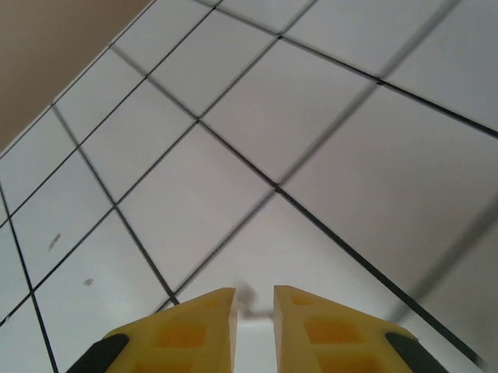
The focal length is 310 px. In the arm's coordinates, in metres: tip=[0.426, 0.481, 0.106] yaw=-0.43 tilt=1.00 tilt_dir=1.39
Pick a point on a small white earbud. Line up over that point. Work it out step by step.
Small white earbud: pixel (254, 329)
Where the gripper would land: (313, 324)
Error right in the image ≈ -0.035 m
Error up in the image ≈ -0.002 m
Image right, in the arm's axes = (cos(yaw), sin(yaw)) = (cos(-0.43), sin(-0.43)) = (0.909, -0.417)
Image up, in the arm's axes = (-sin(yaw), cos(yaw)) = (0.417, 0.909)
Move = error right × image right + error up × image up = -0.035 × (0.909, -0.417) + (-0.002) × (0.417, 0.909) = (-0.033, 0.013) m
Goal = tip + move = (0.426, 0.481) + (-0.033, 0.013) = (0.393, 0.494) m
Length of the move = √((-0.033)² + 0.013²) = 0.035 m
Lined up to begin with (within 0.02 m)? 0.035 ≥ 0.02, so no
